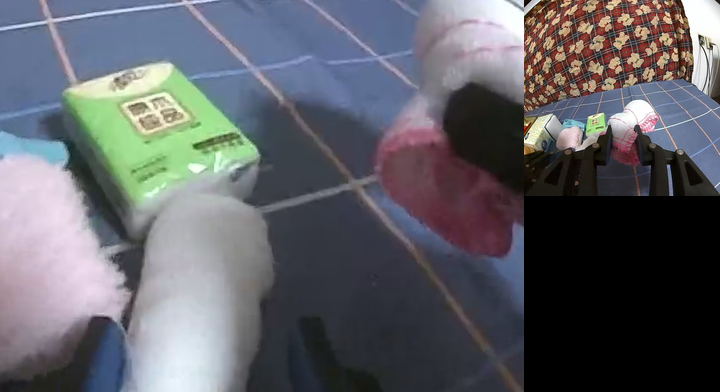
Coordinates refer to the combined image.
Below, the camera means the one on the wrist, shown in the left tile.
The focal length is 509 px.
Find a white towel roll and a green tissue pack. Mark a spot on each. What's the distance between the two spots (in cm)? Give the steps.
White towel roll: pixel (195, 340), depth ~ 11.3 cm
Green tissue pack: pixel (157, 140), depth ~ 17.0 cm
Offset in the image plane ~ 5.4 cm
Depth offset = 17.0 - 11.3 = 5.7 cm
Total distance = sqrt(offset in the image plane**2 + depth offset**2) = sqrt(5.4**2 + 5.7**2) = 7.9 cm
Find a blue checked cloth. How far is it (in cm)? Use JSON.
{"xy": [303, 32], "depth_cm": 29.7}
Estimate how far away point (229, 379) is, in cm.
11.0
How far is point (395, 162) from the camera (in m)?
0.12
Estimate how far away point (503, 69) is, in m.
0.10
